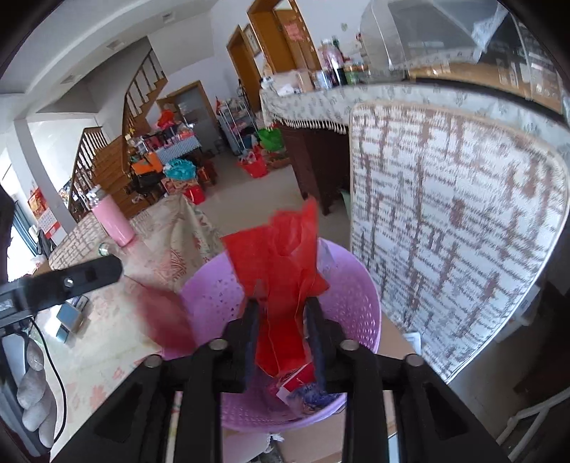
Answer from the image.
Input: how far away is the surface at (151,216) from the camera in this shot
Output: approximately 22.8 in
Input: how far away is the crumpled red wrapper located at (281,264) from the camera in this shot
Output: approximately 5.0 in
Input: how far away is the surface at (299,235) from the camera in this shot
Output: approximately 5.0 in
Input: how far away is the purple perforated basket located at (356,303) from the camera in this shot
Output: approximately 8.4 in
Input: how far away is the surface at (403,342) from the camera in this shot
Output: approximately 13.4 in
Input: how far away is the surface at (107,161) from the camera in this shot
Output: approximately 117.2 in
